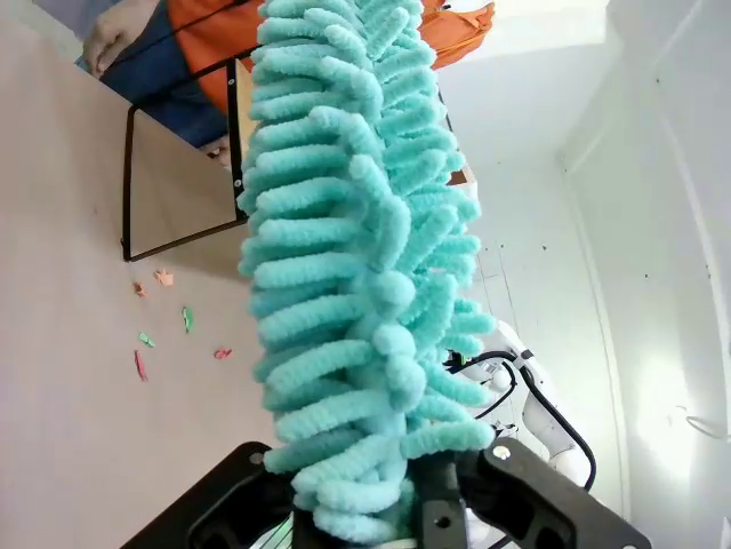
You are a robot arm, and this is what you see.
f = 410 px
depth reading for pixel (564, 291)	3.52 m
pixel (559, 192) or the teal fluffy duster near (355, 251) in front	the teal fluffy duster near (355, 251)
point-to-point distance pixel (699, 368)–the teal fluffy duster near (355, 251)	2.80 m
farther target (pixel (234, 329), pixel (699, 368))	pixel (699, 368)
